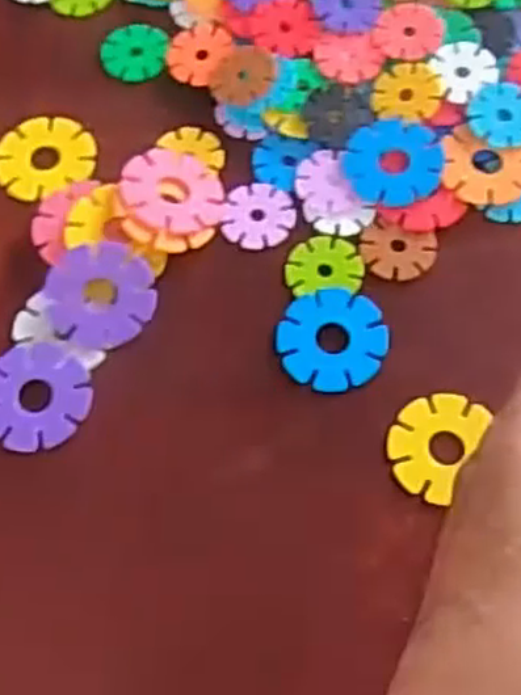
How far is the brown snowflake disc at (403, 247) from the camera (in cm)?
38.7
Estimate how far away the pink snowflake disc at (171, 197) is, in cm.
39.5
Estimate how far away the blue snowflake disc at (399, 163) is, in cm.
40.4
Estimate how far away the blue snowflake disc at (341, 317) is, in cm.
37.1
